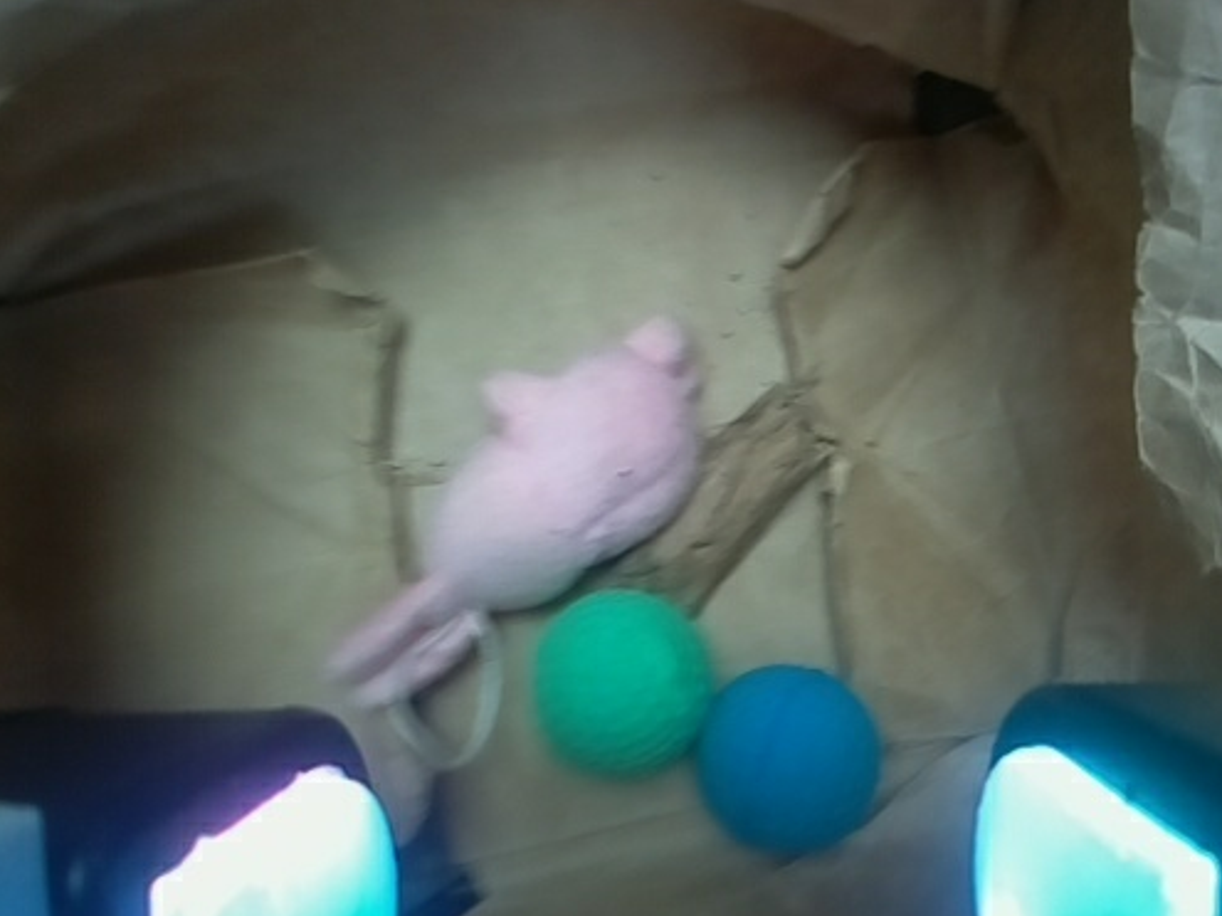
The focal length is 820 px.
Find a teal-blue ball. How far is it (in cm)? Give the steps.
Pixel: (788, 756)
Edge pixels: (730, 682), (846, 836)
Span in the image = sqrt((846 - 730)^2 + (836 - 682)^2) = 193 px
Real span: about 3.9 cm
Depth = focal length * real span / span in the image = 820 * 3.9 / 193 = 16.6 cm
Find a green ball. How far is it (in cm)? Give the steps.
Pixel: (618, 682)
Edge pixels: (624, 591), (624, 776)
Span in the image = 776 - 591 = 185 px
Real span: about 3.8 cm
Depth = focal length * real span / span in the image = 820 * 3.8 / 185 = 16.8 cm
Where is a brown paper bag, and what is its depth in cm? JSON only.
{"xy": [1188, 346], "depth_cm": 11.3}
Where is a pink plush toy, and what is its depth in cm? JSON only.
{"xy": [564, 492], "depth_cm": 16.3}
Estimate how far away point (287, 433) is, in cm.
19.0
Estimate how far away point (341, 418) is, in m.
0.190
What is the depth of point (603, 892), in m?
0.186
